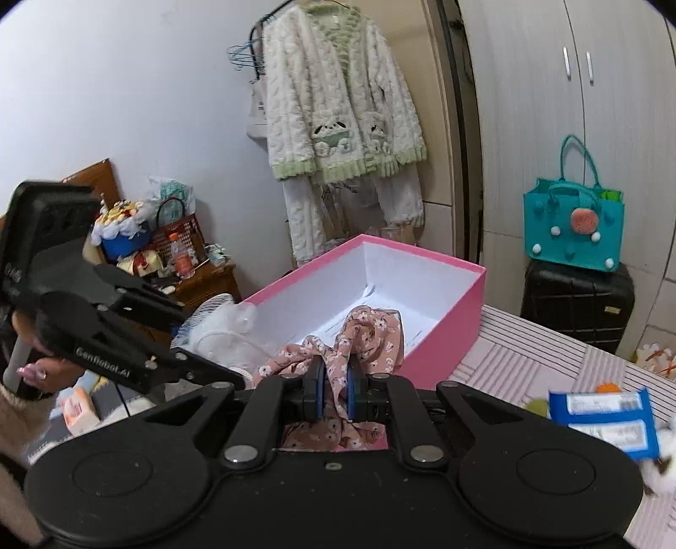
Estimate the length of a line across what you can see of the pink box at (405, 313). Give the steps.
Real span ≈ 26.6 cm
Edges: (280, 278), (477, 334)
Span in the image = √((477 − 280)² + (334 − 278)²) = 205 px
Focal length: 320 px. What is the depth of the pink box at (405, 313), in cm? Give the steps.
Distance = focal length × real span ÷ span in the image = 320 × 26.6 ÷ 205 = 41.5 cm
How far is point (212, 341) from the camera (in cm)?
19.9
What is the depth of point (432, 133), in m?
1.062
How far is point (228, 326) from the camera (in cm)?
20.4
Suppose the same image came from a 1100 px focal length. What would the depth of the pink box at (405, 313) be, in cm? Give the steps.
Distance = focal length × real span ÷ span in the image = 1100 × 26.6 ÷ 205 = 142.7 cm
